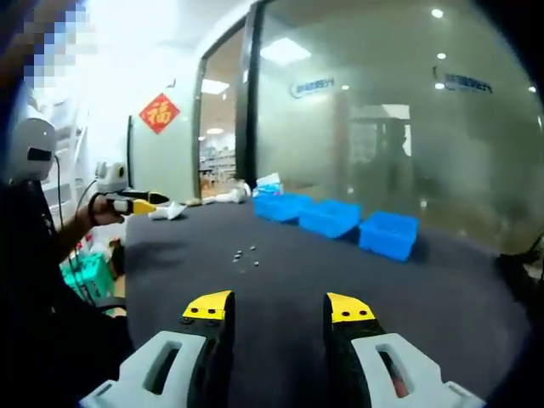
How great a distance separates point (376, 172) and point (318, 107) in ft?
1.195

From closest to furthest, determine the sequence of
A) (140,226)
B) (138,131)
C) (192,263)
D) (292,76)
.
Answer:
(192,263) → (140,226) → (292,76) → (138,131)

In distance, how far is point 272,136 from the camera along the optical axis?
0.881 meters

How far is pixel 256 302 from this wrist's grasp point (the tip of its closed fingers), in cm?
10.9

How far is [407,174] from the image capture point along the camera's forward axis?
1.554 ft

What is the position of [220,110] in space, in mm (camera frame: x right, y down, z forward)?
(-579, -972, 1491)

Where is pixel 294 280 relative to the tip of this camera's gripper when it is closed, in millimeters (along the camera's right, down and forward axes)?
(10, 50, 128)

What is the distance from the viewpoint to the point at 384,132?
1.634 feet

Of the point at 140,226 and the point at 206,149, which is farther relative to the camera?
the point at 206,149

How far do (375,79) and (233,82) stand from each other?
1.374 metres

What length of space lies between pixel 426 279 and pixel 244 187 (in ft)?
2.626

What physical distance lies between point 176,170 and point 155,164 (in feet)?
0.766

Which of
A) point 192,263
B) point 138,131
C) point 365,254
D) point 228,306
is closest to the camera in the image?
point 228,306

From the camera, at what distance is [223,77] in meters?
1.385

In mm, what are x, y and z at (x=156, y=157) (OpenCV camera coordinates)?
(-1208, -513, 1411)

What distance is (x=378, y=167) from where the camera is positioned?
0.546 metres

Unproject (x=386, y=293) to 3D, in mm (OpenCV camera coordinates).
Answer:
(151, 119, 204)

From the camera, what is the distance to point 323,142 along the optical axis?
68.4 centimetres

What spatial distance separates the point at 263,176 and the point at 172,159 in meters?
1.159

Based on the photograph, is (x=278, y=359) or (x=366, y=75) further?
(x=366, y=75)

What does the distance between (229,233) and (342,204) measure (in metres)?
0.332

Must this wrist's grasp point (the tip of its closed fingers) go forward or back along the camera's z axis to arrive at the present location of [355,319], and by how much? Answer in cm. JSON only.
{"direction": "back", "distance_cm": 5.8}

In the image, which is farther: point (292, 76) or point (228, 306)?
point (292, 76)

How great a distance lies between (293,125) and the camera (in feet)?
2.525

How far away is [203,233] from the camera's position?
426 mm

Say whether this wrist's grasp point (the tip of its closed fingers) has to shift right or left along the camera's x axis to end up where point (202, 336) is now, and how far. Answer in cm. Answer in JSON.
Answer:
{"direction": "left", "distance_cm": 4.3}

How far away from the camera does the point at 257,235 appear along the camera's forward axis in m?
0.420
